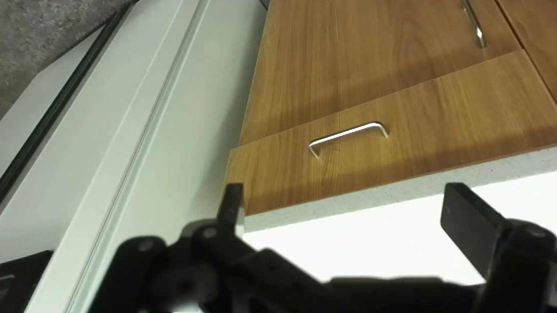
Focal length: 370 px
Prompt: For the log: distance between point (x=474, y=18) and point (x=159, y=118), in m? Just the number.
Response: 0.532

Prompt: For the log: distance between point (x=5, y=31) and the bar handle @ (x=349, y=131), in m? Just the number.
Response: 1.422

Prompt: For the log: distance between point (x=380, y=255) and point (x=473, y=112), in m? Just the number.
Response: 0.224

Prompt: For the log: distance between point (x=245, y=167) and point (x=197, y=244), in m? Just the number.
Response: 0.515

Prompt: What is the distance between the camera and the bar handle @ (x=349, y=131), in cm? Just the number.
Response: 51.5

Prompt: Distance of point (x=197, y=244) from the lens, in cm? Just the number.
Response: 11.1

